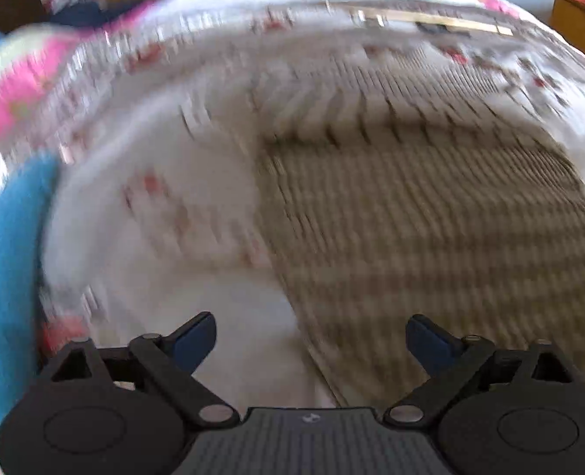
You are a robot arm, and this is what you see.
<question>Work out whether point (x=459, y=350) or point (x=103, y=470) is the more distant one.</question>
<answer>point (x=459, y=350)</answer>
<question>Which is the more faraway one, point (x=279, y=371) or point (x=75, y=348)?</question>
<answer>point (x=279, y=371)</answer>
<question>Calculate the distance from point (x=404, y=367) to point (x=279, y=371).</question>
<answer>73 mm</answer>
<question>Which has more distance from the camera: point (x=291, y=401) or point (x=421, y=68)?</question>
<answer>point (x=421, y=68)</answer>
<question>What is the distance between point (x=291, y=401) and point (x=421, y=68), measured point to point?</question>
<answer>424 mm</answer>
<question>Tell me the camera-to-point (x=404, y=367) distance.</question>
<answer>169 mm</answer>
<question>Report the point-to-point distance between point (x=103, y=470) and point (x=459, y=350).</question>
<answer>102 mm</answer>
